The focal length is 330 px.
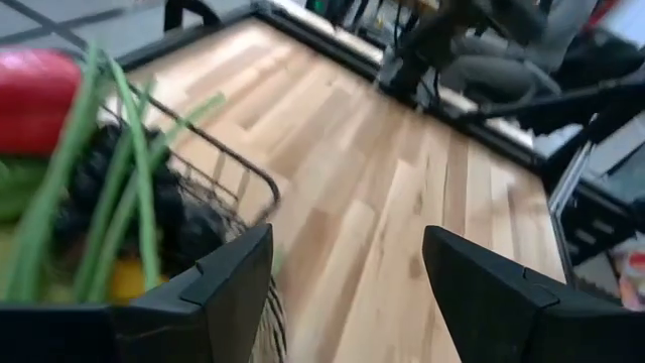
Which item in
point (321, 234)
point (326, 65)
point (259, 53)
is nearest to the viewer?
point (321, 234)

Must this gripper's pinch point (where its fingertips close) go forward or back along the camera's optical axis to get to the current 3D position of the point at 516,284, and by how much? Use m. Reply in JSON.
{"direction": "back", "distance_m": 0.044}

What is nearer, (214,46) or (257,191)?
(257,191)

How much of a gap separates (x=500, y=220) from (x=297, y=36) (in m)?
0.537

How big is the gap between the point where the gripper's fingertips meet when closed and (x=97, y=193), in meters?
0.182

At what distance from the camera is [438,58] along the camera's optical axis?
0.617 m

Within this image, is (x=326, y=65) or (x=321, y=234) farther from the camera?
(x=326, y=65)

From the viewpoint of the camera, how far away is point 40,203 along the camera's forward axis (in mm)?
199

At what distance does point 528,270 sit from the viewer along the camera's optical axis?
2.82 inches

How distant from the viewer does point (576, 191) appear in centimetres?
67.7

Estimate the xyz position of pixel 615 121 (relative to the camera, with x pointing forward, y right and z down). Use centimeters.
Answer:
(57.6, 51.9, -11.2)

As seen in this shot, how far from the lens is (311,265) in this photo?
0.366 meters

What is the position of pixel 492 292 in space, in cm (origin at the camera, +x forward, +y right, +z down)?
(7.0, 3.6, 2.3)

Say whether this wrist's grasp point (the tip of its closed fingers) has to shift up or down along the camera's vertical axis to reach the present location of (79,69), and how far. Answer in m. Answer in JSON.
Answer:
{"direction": "up", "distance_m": 0.101}

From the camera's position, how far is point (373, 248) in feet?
1.352

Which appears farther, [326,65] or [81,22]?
[81,22]

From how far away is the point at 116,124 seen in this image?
231 millimetres

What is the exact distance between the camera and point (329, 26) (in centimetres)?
76.7

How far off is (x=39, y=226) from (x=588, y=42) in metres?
2.261

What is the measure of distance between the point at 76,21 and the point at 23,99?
219.5 cm

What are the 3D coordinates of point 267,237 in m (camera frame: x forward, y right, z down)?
(0.096, -0.017, 0.016)

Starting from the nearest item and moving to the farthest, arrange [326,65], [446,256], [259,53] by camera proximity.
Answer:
[446,256], [259,53], [326,65]

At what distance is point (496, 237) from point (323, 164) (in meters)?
0.298

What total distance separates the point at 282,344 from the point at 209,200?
6.81 inches

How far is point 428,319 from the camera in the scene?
0.376m

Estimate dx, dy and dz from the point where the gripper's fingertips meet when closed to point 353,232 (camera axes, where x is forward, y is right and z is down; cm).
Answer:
(30.7, 2.6, 4.2)

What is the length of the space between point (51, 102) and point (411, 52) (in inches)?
22.99
